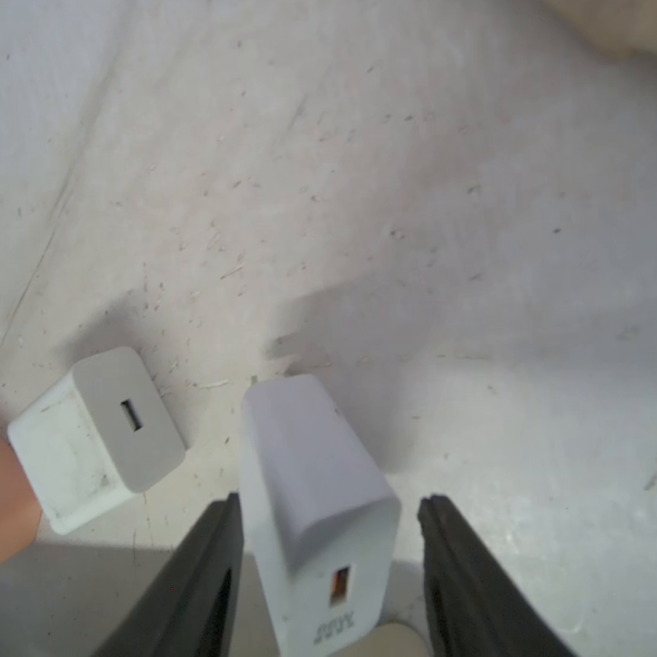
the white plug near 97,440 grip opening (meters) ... 0.064
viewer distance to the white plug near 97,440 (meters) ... 0.153
